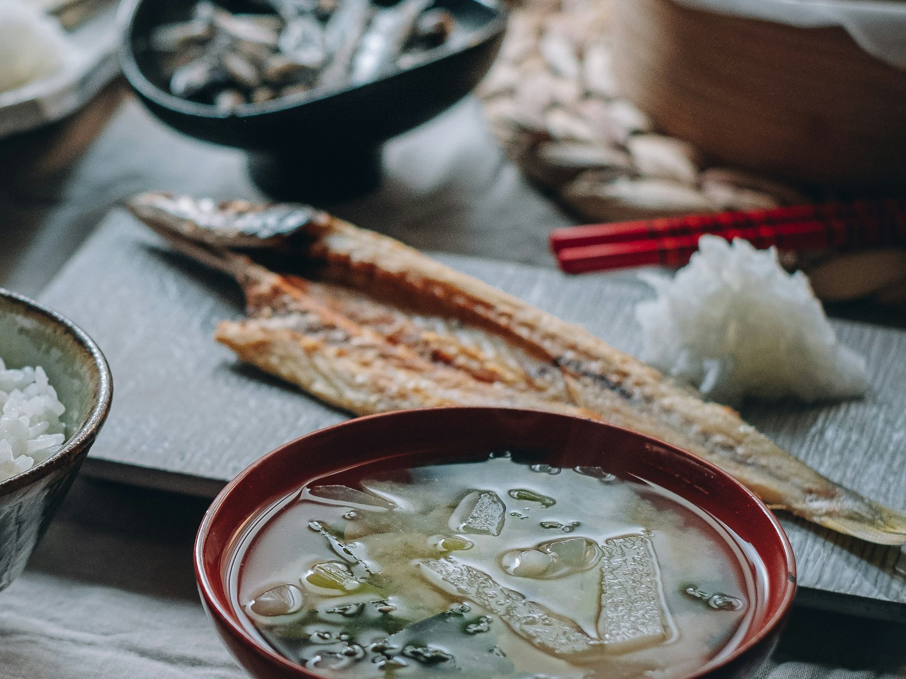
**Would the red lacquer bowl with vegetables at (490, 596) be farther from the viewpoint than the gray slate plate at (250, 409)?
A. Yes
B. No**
B

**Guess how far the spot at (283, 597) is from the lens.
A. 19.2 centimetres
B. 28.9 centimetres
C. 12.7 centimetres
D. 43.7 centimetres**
D

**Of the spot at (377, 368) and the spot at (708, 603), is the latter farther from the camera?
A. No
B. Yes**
A

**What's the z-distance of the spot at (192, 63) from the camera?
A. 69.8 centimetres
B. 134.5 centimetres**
A

